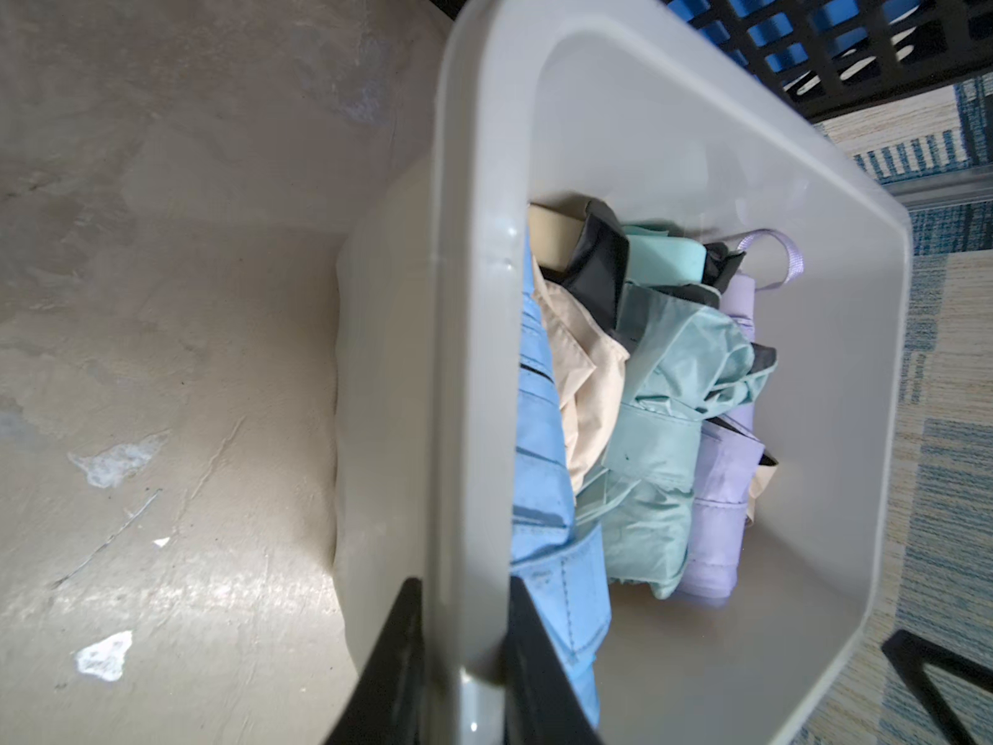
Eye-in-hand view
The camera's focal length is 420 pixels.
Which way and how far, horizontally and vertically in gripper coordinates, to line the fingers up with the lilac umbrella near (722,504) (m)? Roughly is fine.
You'd move 0.14 metres right and 0.08 metres down.
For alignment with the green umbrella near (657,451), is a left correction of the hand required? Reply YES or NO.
NO.
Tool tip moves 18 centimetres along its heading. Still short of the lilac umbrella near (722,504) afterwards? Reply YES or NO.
NO.
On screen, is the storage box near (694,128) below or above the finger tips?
In the picture, the storage box near (694,128) is above the finger tips.
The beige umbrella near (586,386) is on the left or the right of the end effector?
From what I can see, right.
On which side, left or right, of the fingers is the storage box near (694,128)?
Hmm, right.
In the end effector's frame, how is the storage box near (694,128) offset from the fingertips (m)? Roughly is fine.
You'd move 0.07 metres right, 0.09 metres up and 0.08 metres forward.
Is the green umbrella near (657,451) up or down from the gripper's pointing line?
The gripper should go down.
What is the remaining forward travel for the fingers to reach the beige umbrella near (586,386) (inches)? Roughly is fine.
The beige umbrella near (586,386) is 4 inches ahead.
